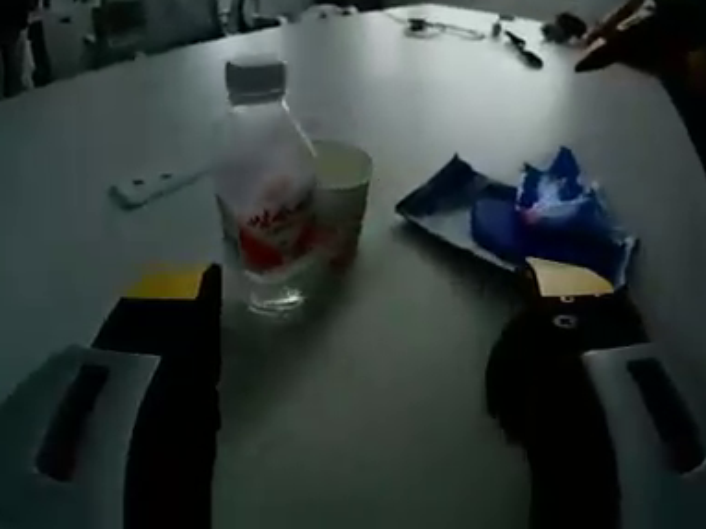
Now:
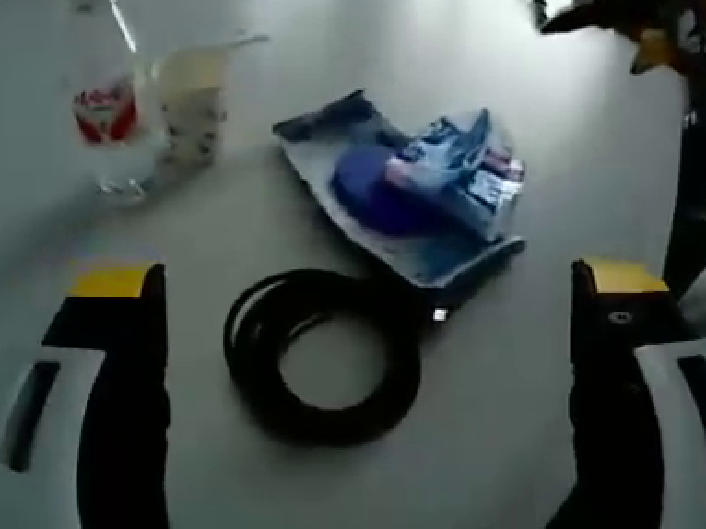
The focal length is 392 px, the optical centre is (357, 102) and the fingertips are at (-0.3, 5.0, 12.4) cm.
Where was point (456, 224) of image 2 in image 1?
[594, 241]
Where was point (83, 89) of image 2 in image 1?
[266, 208]
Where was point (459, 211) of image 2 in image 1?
[594, 230]
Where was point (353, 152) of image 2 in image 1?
[477, 211]
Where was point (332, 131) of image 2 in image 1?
[451, 197]
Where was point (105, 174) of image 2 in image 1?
[263, 294]
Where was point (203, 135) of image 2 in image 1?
[354, 230]
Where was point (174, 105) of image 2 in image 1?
[330, 206]
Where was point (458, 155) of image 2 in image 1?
[560, 190]
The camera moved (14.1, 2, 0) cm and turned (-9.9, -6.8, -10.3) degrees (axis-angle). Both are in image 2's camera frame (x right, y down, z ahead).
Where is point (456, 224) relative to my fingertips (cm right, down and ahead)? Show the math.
In image 1: (594, 241)
Lens distortion: too large to triangulate
Depth by eye ~ 27.3 cm
Right of the camera ~ 7.3 cm
Down from the camera ~ 9.0 cm
From the fingertips = (right, down, depth) - fingertips = (7.3, 9.0, 27.3) - (-0.3, 5.0, 12.4) = (7.6, 4.0, 14.9) cm
Between the fingers? no
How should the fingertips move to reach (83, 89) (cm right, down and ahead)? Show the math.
In image 1: (266, 208)
Lens distortion: too large to triangulate
Depth by eye ~ 19.9 cm
Right of the camera ~ -16.9 cm
Down from the camera ~ -0.8 cm
From the fingertips = (right, down, depth) - fingertips = (-16.9, -0.8, 19.9) - (-0.3, 5.0, 12.4) = (-16.6, -5.8, 7.5) cm
Between the fingers? no
